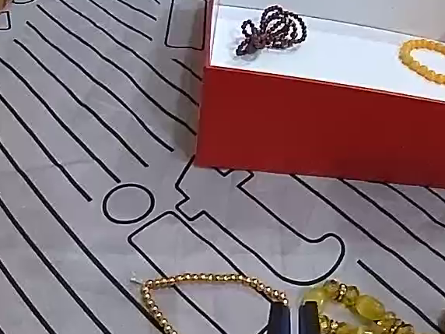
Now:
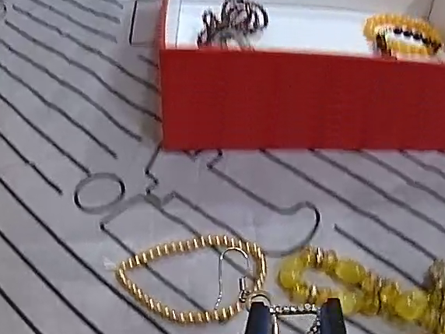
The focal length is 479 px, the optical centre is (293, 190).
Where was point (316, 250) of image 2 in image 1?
[339, 284]
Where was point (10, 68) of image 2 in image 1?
[41, 59]
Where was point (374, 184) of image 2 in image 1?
[399, 220]
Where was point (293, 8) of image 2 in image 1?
[332, 24]
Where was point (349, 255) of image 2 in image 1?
[371, 292]
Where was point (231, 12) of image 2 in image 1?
[270, 21]
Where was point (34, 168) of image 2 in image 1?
[63, 170]
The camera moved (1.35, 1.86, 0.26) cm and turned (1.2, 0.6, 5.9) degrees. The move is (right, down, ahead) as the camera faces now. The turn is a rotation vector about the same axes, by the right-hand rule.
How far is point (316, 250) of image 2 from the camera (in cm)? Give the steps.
Same point in image 1: (339, 284)
Lens distortion: small
Corrected for the turn = (339, 284) rotated by (-1.2, -0.6, -5.9) degrees = (344, 289)
Disparity in y = 289 − 250 = 39 px
Pixels from centre = 289 − 190 = 99 px
Depth = (focal length × move down − pixels from centre × move ahead) / disparity = (479 × 1.86 − 99 × 0.26) / 39 = (890.94 − 25.74) / 39 = 865.2 / 39 = 22.2 cm
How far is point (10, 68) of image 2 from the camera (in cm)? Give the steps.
Same point in image 1: (41, 59)
Lens distortion: too large to triangulate
Depth ≈ 27.6 cm
